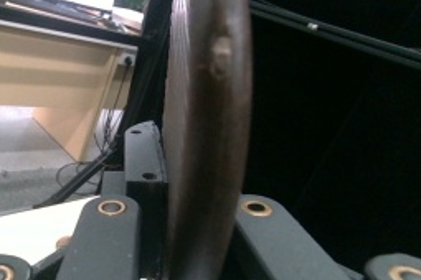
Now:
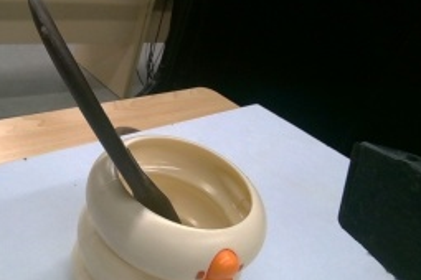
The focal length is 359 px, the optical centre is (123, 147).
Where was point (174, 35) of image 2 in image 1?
[131, 108]
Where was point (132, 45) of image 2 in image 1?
[91, 110]
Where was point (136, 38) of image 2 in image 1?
[95, 104]
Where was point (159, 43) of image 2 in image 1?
[117, 110]
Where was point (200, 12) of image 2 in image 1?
[156, 90]
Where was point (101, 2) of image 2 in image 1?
[63, 70]
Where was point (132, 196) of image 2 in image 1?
out of view
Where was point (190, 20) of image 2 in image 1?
[147, 96]
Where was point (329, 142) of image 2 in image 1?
hidden
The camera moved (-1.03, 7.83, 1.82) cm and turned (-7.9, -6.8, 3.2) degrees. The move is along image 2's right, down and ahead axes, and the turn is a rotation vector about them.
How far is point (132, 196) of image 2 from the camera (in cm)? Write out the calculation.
In image 1: out of view, so can't triangulate
Estimated depth ≈ 17.5 cm
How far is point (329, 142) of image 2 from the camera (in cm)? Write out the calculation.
In image 1: hidden, so can't triangulate
Estimated depth ≈ 117.5 cm
